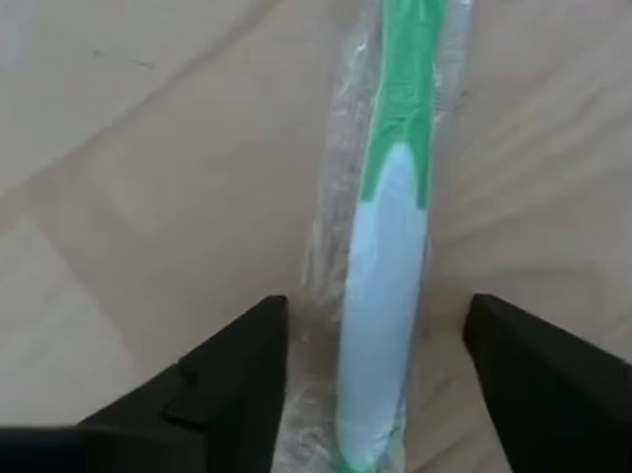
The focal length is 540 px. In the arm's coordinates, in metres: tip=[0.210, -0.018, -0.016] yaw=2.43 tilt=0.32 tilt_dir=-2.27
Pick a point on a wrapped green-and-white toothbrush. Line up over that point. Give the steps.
Wrapped green-and-white toothbrush: at (383, 229)
Going straight down, the gripper lands at: (380, 313)
Offset right in the image ~ -0.001 m
Offset up in the image ~ 0.018 m
Image right, in the arm's axes = (cos(yaw), sin(yaw)) = (cos(2.43), sin(2.43)) = (-0.757, 0.653)
Image up, in the arm's axes = (-sin(yaw), cos(yaw)) = (-0.653, -0.757)
Move = offset right * image right + offset up * image up = -0.001 * (-0.757, 0.653) + 0.018 * (-0.653, -0.757) = (-0.011, -0.014) m
Target = tip + move = (0.210, -0.018) + (-0.011, -0.014) = (0.199, -0.032) m
Length of the move = sqrt((-0.011)**2 + (-0.014)**2) = 0.018 m
Lined up before the move (within 0.02 m)? 0.018 < 0.02, so yes
